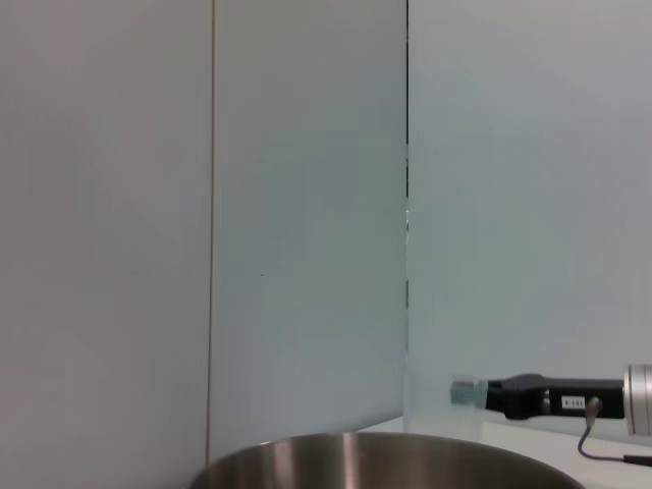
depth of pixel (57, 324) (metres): 0.526
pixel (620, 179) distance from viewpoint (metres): 0.788
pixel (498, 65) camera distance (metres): 0.891
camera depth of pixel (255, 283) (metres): 0.710
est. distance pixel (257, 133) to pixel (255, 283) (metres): 0.174
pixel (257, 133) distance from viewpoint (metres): 0.719
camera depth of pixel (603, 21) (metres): 0.808
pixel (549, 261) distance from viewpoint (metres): 0.838
